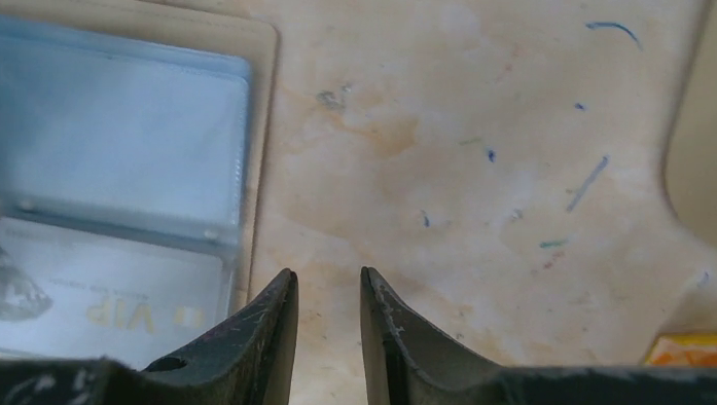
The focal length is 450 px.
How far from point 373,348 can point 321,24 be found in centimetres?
11.0

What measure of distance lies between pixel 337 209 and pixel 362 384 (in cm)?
8.1

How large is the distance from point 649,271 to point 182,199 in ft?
0.61

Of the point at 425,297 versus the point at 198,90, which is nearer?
the point at 198,90

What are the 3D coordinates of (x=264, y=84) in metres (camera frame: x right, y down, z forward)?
(-0.034, -0.042, 0.159)

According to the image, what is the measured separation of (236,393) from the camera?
0.06 m

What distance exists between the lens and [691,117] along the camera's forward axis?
15.3cm

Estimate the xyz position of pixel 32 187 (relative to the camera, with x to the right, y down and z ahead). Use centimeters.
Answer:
(-11.9, -0.5, 15.6)

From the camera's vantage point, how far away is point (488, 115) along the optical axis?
0.16 metres

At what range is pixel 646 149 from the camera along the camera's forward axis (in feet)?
0.55

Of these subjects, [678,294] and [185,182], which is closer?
[185,182]

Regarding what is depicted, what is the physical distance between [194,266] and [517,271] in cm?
12.8

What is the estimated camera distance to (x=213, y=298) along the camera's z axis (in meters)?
0.17

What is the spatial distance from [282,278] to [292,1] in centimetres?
9.4

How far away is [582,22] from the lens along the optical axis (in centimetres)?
15.7

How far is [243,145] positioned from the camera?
156 mm

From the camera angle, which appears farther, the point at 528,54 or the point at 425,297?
the point at 425,297

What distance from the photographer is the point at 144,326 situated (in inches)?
6.76

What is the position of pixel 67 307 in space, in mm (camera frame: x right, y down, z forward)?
(-114, 41, 167)

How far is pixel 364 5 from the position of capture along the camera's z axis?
153 millimetres

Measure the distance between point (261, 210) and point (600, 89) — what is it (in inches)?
5.18
